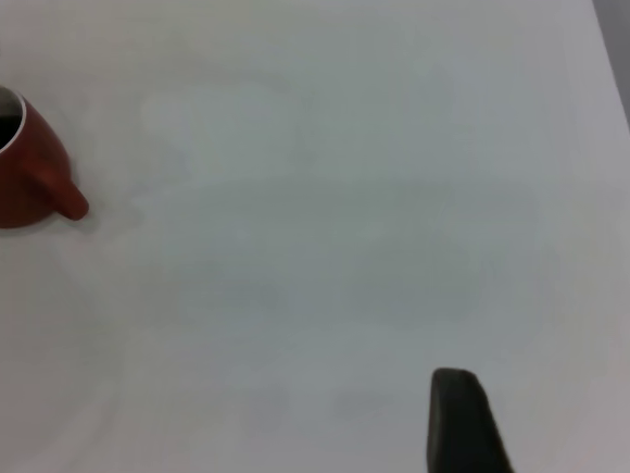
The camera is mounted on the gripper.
**Question:** For this image, determine the depth of the red cup located at (14,178).
a: 100.6 cm b: 48.4 cm
**Answer:** b

**Question:** Depth reading at the spot at pixel (397,374)?
a: 48.2 cm b: 22.6 cm c: 102.8 cm
**Answer:** a

**Question:** Depth reading at the spot at pixel (121,134)?
a: 58.6 cm b: 38.8 cm
**Answer:** a

**Question:** Measured from the camera, is the spot at pixel (276,126) farther than the spot at pixel (5,322)?
a: No b: Yes
**Answer:** b

**Question:** How far would I have to move to get from the red cup located at (14,178) to the spot at pixel (5,322) in a straight line?
a: 10.9 cm b: 7.3 cm c: 4.9 cm
**Answer:** a

